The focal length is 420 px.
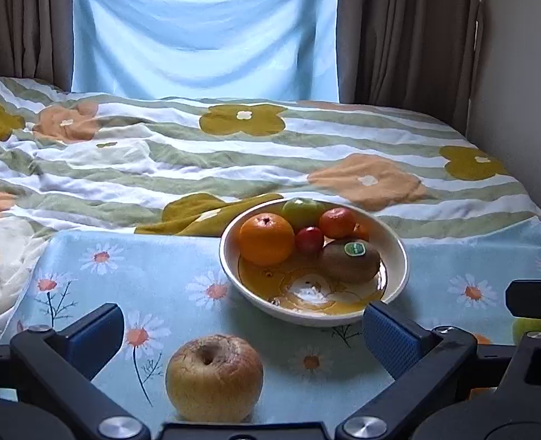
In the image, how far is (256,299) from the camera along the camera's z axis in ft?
1.199

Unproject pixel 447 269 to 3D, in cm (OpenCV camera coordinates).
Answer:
(21.3, 6.0, 46.5)

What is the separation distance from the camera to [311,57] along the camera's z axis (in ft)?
5.406

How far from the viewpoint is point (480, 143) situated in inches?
57.21

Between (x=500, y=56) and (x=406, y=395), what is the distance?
5.085ft

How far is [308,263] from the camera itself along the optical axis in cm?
45.4

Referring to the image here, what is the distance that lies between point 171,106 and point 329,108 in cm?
53.3

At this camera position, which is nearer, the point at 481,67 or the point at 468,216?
the point at 468,216

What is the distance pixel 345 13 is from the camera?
4.647 ft

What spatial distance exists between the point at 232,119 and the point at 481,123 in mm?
953

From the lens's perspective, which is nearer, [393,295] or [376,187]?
[393,295]

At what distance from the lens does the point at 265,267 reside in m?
0.446

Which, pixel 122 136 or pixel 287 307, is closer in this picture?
pixel 287 307

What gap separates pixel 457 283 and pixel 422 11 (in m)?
1.312

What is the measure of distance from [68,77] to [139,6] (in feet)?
1.416

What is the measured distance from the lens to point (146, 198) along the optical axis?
0.909 m

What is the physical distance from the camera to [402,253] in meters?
0.435

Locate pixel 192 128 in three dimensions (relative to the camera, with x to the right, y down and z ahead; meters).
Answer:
(-0.229, -0.269, 1.192)

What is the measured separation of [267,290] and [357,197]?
21.70 inches

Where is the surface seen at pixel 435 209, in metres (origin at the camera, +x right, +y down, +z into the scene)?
(0.379, -0.023, 0.901)

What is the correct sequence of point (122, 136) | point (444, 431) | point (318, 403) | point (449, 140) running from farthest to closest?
point (449, 140) > point (122, 136) > point (318, 403) > point (444, 431)

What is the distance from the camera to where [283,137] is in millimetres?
1173

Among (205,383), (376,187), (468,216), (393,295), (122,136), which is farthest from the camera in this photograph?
(122,136)
